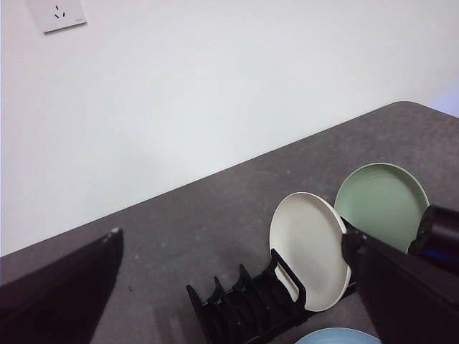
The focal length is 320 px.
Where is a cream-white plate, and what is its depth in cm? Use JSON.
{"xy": [306, 231], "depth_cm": 59.1}
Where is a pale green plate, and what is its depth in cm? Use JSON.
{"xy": [381, 200], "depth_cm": 62.7}
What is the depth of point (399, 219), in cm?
59.8
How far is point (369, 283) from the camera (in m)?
0.113
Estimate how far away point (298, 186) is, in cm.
86.6
